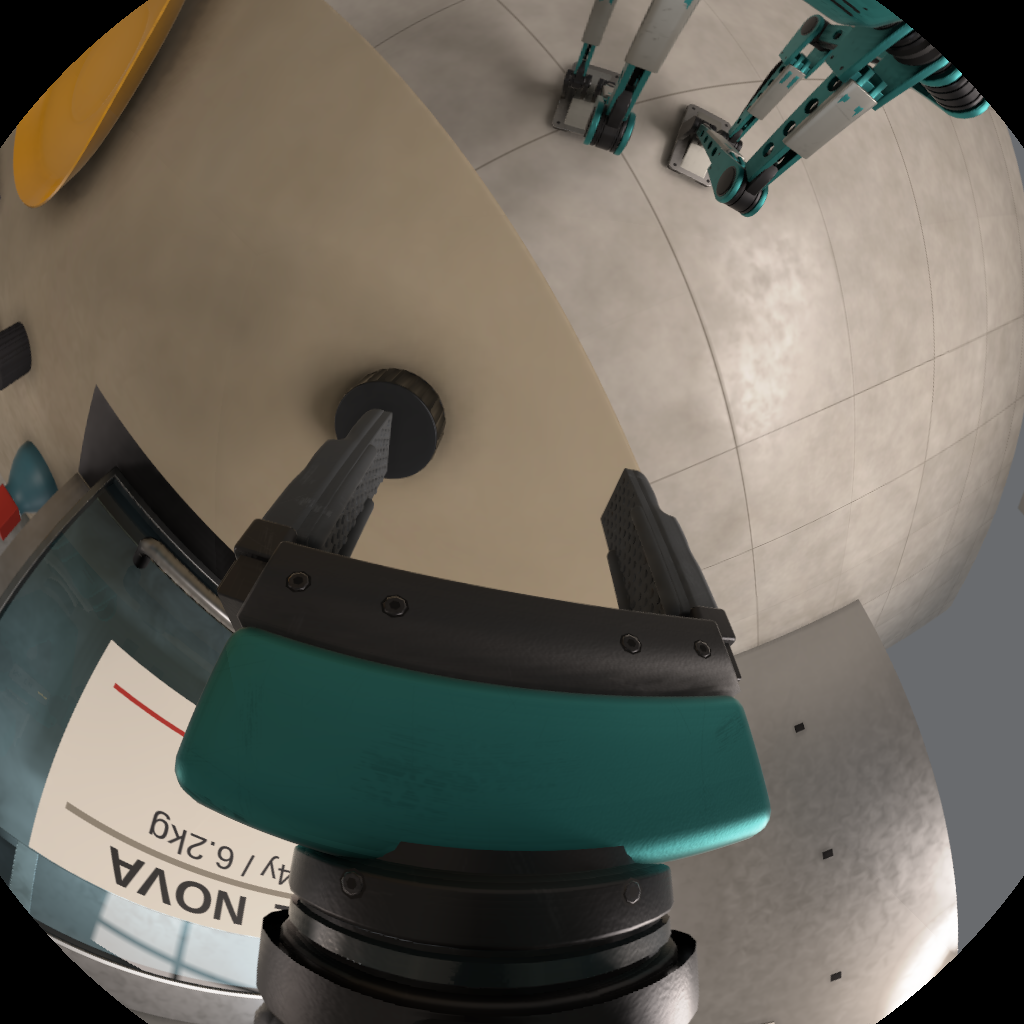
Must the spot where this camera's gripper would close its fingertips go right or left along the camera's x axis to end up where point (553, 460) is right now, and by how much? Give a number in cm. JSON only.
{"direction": "right", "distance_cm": 2.8}

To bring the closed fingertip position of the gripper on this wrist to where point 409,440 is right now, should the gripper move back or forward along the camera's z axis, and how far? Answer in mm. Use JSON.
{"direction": "forward", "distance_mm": 43}

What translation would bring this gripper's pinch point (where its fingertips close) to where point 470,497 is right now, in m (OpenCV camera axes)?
(-0.024, 0.008, 0.092)

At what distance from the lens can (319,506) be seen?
0.286ft

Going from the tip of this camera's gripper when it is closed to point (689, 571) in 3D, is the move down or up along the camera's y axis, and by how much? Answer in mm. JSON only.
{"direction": "down", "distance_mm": 36}

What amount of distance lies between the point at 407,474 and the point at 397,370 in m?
0.059

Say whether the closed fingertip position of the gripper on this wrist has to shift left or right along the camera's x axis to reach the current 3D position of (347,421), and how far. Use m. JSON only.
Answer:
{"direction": "left", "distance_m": 0.086}

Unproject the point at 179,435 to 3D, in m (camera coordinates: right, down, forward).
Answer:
(-0.269, -0.062, 0.218)

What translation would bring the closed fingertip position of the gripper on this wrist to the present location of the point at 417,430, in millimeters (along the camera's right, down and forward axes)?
(-46, -25, 39)

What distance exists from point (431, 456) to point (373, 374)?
2.24 inches

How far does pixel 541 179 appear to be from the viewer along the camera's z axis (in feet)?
2.038

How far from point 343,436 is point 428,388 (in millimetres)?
55

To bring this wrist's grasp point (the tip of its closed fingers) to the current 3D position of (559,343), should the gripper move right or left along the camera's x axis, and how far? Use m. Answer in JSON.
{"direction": "right", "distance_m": 0.028}

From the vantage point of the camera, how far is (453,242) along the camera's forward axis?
5.86 inches

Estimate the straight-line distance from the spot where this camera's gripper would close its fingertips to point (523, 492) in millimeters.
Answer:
88

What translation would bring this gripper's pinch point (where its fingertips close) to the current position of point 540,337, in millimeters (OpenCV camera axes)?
(18, -71, 26)

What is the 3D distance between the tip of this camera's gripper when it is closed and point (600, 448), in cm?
8.7

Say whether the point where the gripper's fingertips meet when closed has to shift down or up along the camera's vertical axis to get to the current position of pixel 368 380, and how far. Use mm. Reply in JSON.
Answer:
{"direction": "up", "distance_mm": 49}

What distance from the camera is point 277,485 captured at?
246 millimetres

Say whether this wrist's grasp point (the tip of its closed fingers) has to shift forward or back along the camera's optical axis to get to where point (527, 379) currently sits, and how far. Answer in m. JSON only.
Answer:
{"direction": "forward", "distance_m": 0.041}
